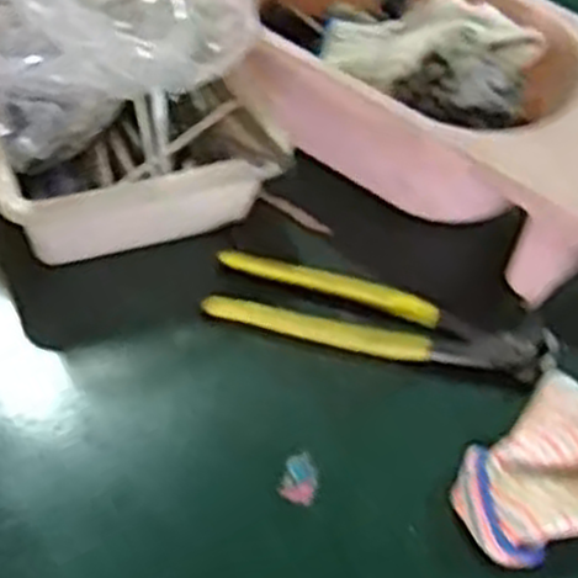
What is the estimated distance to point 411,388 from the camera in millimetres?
596

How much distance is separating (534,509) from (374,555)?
8.8 cm

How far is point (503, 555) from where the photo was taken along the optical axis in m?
0.525

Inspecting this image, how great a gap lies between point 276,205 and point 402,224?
86 mm

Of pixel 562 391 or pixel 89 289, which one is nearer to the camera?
pixel 562 391

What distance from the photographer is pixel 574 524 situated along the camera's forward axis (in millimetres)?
536

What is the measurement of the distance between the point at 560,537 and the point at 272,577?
0.503 ft

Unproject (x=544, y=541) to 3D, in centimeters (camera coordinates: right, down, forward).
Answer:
(13.4, 13.4, 53.2)

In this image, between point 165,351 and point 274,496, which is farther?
point 165,351

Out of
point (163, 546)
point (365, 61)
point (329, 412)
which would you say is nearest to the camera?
point (163, 546)

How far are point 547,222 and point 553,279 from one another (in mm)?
50

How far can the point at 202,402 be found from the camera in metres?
0.594

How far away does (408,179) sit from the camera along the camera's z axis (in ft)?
2.107

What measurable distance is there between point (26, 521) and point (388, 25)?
15.59 inches

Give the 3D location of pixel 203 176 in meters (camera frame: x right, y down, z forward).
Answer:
(-0.051, -0.065, 0.597)

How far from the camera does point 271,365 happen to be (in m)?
0.610

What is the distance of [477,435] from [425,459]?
0.033 metres

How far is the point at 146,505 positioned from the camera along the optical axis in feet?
1.791

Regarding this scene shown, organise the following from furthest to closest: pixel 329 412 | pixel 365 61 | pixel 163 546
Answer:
1. pixel 365 61
2. pixel 329 412
3. pixel 163 546

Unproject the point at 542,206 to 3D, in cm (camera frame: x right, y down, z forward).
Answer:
(13.8, -4.3, 58.5)

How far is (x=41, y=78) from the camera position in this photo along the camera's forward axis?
58.3 centimetres

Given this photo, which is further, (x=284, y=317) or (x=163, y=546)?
(x=284, y=317)

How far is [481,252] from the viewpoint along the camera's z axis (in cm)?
68.4
